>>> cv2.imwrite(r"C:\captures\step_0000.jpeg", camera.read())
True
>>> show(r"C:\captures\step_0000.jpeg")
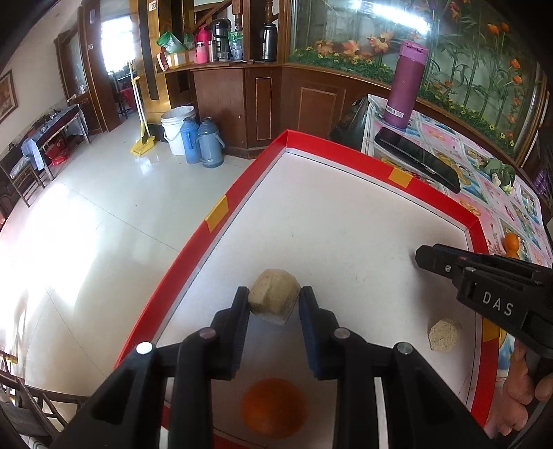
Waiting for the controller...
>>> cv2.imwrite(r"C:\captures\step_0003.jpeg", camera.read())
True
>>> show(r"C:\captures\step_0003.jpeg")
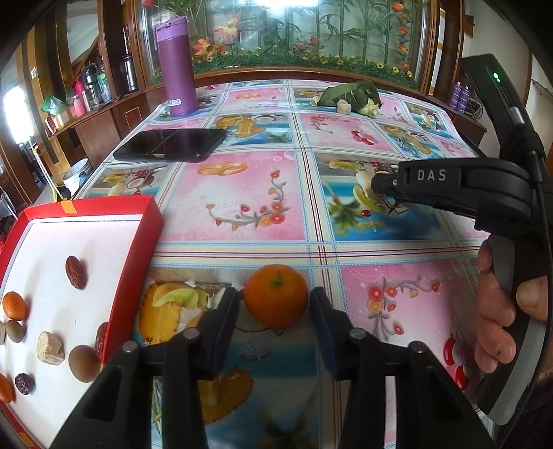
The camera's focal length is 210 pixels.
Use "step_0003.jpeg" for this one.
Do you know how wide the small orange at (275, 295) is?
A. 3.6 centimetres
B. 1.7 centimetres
A
